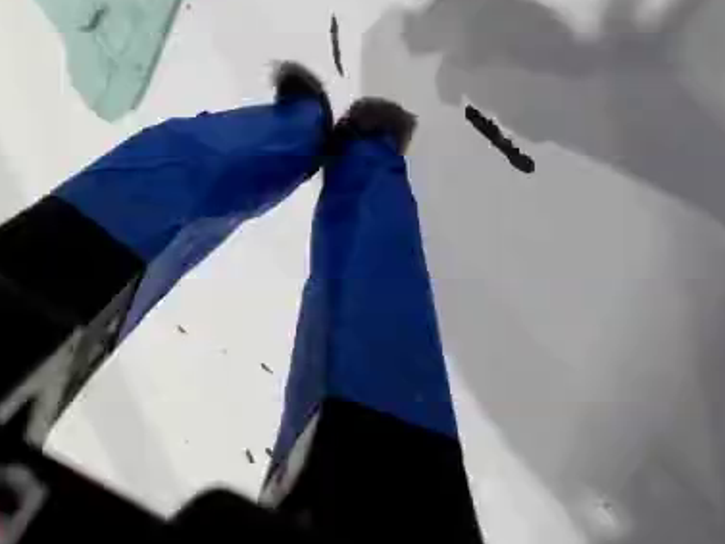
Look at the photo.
The scene depth at the surface at (104,446) is 324 millimetres.
The scene depth at the surface at (427,64) is 179 millimetres.
The scene depth at the surface at (218,329) is 255 millimetres.
The scene depth at the surface at (593,398) is 176 millimetres.
The scene depth at the surface at (206,320) is 258 millimetres.
The scene depth at the surface at (206,354) is 262 millimetres.
